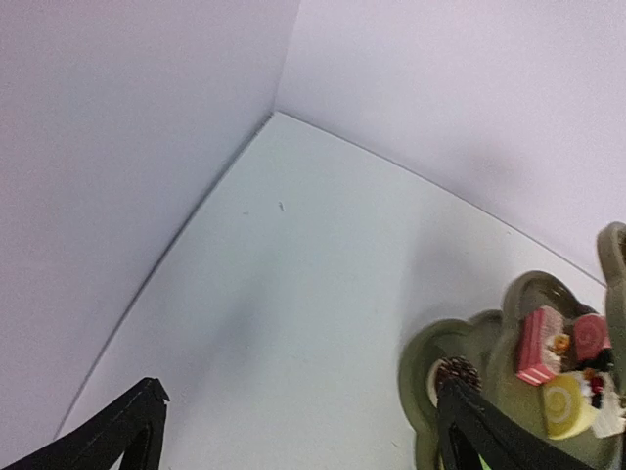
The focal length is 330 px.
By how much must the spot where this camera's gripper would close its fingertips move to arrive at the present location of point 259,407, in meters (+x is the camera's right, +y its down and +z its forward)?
(-0.042, 0.122, 0.200)

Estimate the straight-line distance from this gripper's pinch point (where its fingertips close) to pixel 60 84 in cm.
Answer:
17.9

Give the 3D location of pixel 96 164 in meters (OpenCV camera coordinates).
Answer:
(-0.135, -0.043, 0.186)

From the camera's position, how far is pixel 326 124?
1.875 feet

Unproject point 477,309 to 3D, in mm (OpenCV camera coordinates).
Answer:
(252, 115, 426)

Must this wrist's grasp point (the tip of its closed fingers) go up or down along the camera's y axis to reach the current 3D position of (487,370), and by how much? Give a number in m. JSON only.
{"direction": "down", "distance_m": 0.063}

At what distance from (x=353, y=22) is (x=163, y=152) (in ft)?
1.119

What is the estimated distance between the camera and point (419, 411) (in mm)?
313

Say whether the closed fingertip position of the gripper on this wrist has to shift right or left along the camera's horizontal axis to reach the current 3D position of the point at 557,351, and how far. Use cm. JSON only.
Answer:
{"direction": "right", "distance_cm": 21.4}

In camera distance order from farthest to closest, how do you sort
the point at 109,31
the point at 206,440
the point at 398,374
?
the point at 398,374 > the point at 206,440 > the point at 109,31

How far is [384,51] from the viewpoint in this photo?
43.9 cm

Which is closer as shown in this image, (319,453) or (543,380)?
(543,380)

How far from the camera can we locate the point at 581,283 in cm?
52.9

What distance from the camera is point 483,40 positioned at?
370 millimetres

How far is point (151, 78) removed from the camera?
20.1cm

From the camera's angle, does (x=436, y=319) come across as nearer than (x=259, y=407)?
No

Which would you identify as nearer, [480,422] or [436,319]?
[480,422]

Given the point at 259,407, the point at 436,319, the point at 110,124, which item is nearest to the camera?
the point at 110,124

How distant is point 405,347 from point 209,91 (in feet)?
1.166

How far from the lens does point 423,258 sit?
45.6cm

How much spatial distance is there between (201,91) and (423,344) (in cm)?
36.4

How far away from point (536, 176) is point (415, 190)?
0.766 ft

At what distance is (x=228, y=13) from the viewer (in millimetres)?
250

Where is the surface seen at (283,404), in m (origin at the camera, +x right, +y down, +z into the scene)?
(-0.020, 0.174, 0.300)

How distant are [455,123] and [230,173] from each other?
0.363m

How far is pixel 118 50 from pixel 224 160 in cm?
29.3

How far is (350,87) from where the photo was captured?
0.504m
